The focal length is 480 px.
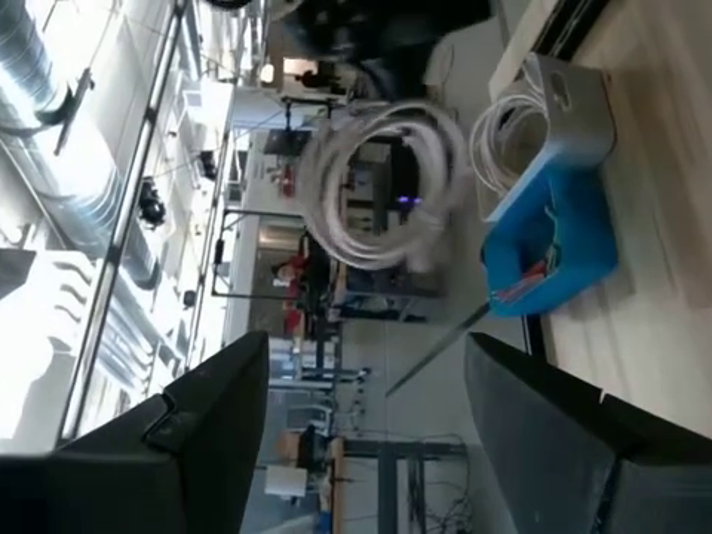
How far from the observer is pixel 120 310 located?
3728 mm

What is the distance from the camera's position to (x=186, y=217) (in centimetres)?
466.8

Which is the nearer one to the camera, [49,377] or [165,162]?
[49,377]

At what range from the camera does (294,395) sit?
4445 millimetres

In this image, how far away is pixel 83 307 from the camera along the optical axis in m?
2.972

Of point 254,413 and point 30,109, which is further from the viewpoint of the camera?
point 30,109

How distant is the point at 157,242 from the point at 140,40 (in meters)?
1.742

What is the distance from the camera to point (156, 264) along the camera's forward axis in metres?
4.261

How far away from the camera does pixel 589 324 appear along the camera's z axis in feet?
1.848

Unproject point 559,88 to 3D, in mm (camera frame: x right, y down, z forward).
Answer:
(231, -203, 554)

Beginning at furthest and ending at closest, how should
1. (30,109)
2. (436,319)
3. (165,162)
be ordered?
1. (165,162)
2. (436,319)
3. (30,109)

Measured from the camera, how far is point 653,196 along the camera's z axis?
18.90 inches

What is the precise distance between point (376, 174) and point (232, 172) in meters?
1.561

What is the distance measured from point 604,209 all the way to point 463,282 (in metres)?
2.813

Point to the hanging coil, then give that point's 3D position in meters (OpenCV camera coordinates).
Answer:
(384, 187), at (0.232, -0.656, 3.997)

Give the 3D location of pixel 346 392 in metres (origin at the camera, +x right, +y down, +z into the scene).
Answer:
(-0.102, 1.233, 4.712)

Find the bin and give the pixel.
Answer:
(554, 244)

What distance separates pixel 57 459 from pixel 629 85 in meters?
0.626

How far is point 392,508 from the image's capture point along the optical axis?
2855 mm
